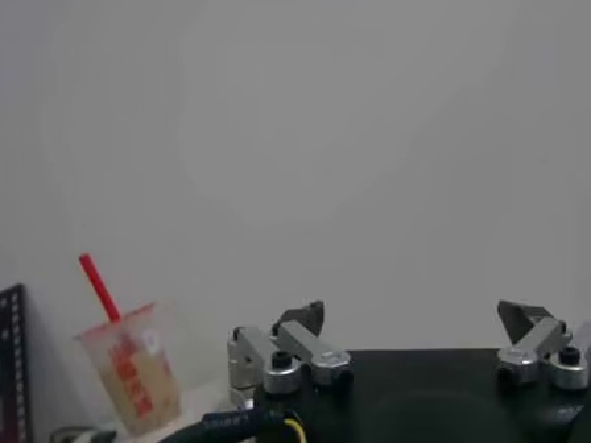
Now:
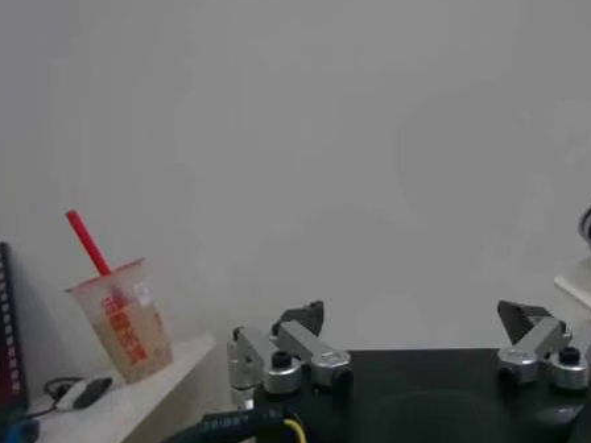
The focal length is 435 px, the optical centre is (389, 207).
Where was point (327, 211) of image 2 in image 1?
[344, 253]
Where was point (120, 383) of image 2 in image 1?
[125, 436]
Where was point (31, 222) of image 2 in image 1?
[47, 264]
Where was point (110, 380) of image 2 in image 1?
[114, 433]
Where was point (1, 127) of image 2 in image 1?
[25, 170]
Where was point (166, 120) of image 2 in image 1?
[183, 162]
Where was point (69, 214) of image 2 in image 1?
[81, 258]
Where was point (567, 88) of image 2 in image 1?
out of view
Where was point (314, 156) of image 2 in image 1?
[330, 196]
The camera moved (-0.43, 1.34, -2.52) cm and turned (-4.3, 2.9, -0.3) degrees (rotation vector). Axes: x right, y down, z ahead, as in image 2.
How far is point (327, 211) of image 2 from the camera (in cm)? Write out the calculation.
Same point in image 1: (344, 253)
Lens distortion: small
Without the rotation = (344, 253) rotated by (4.3, -2.9, 0.3) degrees = (322, 220)
Disparity in y = 220 - 211 = 9 px, too small to triangulate
Depth by eye ≈ 64.8 cm
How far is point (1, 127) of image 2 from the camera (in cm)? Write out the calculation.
Same point in image 1: (25, 170)
Lens distortion: small
Without the rotation = (25, 170) rotated by (4.3, -2.9, 0.3) degrees = (-18, 132)
Disparity in x = -18 - 1 = -19 px
Pixels from centre = -18 - 389 = -407 px
Depth = (focal length · move right - pixels from centre · move ahead) / disparity = (435 · (-0.43) - (-407) · (-2.52)) / (-19) = (-187.05 - 1025.64) / (-19) = -1212.69 / (-19) = 63.8 cm
